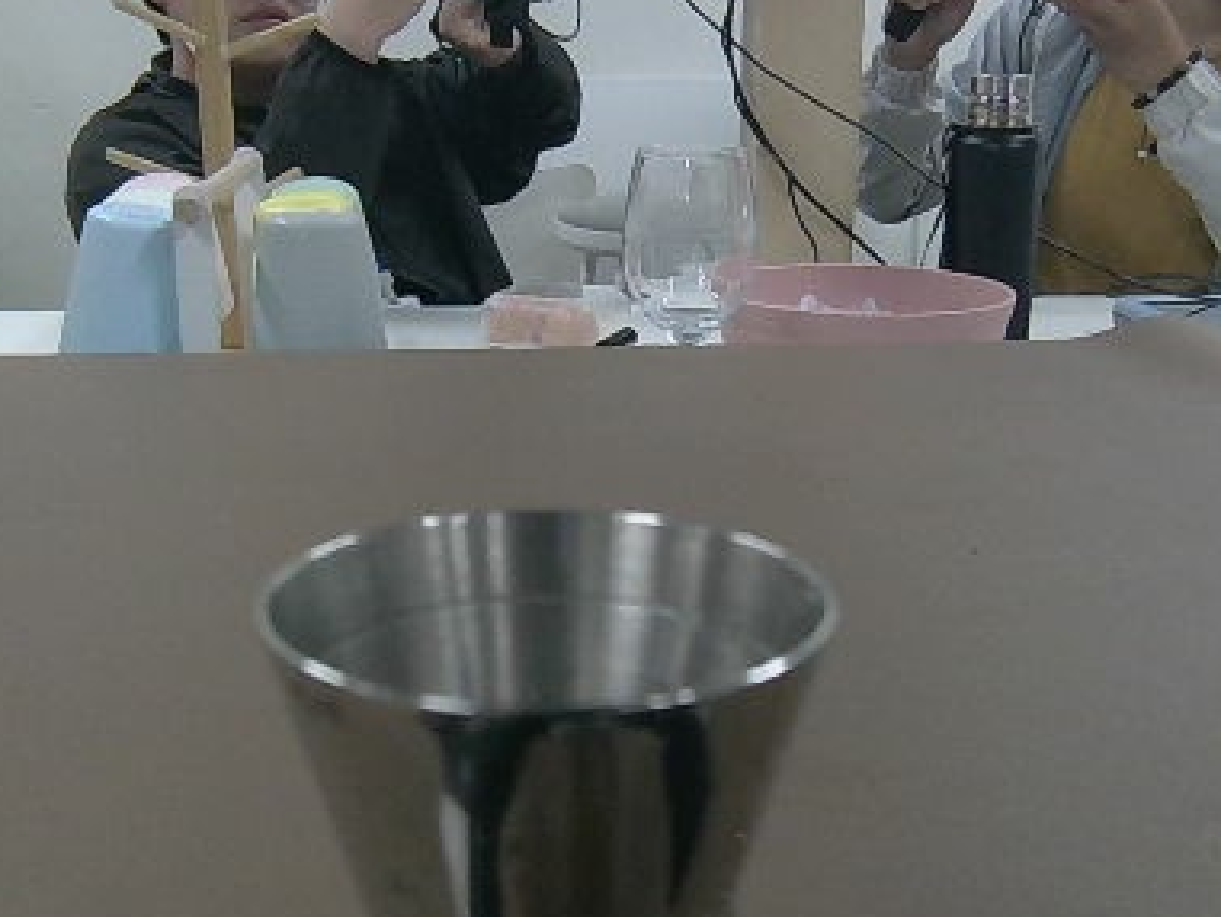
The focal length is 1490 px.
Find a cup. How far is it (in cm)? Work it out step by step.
Pixel: (690, 210)
Opposite edges: (623, 246), (754, 246)
Apparent size = 754 - 623 = 131 px
Real size ≈ 7.3 cm
Depth = focal length * real size / apparent size = 1490 * 7.3 / 131 = 83.0 cm
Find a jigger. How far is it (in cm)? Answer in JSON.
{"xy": [539, 867], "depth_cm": 10.8}
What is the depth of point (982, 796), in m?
0.330
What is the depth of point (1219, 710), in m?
0.373
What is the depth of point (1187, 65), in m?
1.455
